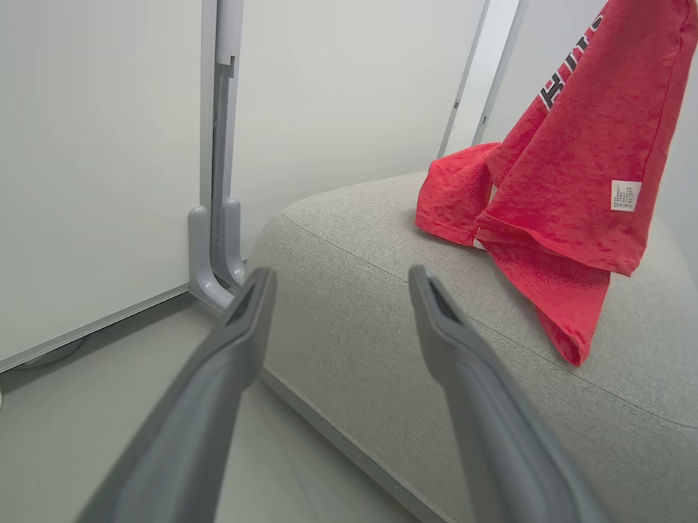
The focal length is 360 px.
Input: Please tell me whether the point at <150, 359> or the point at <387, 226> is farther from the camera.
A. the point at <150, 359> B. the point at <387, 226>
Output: A
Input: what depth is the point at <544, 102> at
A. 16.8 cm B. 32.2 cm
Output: B
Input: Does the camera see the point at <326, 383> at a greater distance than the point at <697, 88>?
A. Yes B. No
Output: B
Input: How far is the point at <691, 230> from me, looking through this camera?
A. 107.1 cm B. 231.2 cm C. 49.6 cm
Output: A
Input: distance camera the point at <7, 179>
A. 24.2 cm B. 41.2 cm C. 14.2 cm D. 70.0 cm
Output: B
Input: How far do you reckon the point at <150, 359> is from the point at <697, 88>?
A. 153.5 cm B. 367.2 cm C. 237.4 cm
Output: A
